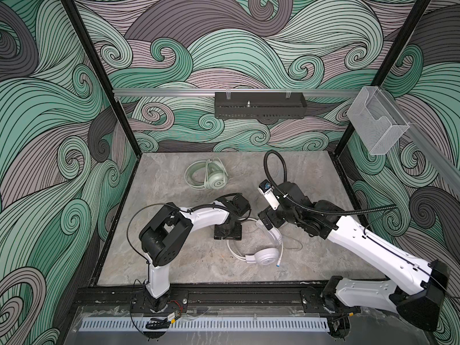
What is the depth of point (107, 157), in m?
0.980
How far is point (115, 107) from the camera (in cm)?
102.1
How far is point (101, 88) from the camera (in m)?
0.937
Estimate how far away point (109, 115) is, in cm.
99.4
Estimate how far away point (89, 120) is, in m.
0.852
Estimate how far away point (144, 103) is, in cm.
104.5
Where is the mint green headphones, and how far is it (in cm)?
(208, 174), 103.6 cm
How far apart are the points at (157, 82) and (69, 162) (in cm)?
49.6
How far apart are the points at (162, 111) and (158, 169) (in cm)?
31.9
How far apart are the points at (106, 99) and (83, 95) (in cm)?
16.1
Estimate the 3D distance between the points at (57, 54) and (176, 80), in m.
0.423
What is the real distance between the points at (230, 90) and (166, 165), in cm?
54.6
